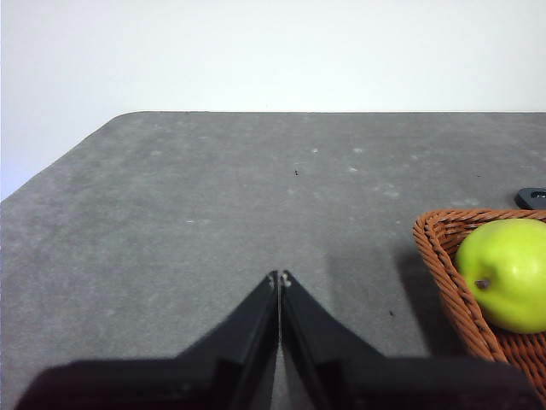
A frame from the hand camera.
1. i need the depth for the brown wicker basket near <444, 281>
No need to be exact. Answer in a sentence.
From the viewpoint of this photo, the brown wicker basket near <444, 281> is 0.23 metres away.
2. What is the range offset of the black tray near <532, 198> behind the spot at <391, 349>? No need to be exact. Answer in a sentence.
The distance from the camera to the black tray near <532, 198> minus the distance to the spot at <391, 349> comes out to 0.17 metres.
3. From the brown wicker basket near <444, 281>, how far is the black tray near <532, 198>? No need to be exact. Answer in a sentence.
Measured in 3D, the distance from the brown wicker basket near <444, 281> to the black tray near <532, 198> is 0.28 metres.
4. Let me know the depth of the spot at <351, 183>. No need to be exact. Answer in a sentence.
The photo places the spot at <351, 183> at a depth of 0.49 metres.
5. What's the range from the camera to the spot at <529, 33>? No need to be exact. Answer in a sentence.
The estimated depth of the spot at <529, 33> from the camera is 0.68 metres.
6. Given the spot at <431, 260> and the spot at <328, 33>, return the one closer to the camera. Answer in a sentence.
In the comparison between the spot at <431, 260> and the spot at <328, 33>, the closer to the camera is the spot at <431, 260>.
7. Camera-to-spot at <317, 206> range? No need to be exact. Answer in a sentence.
Looking through the camera, the spot at <317, 206> is about 0.44 metres away.
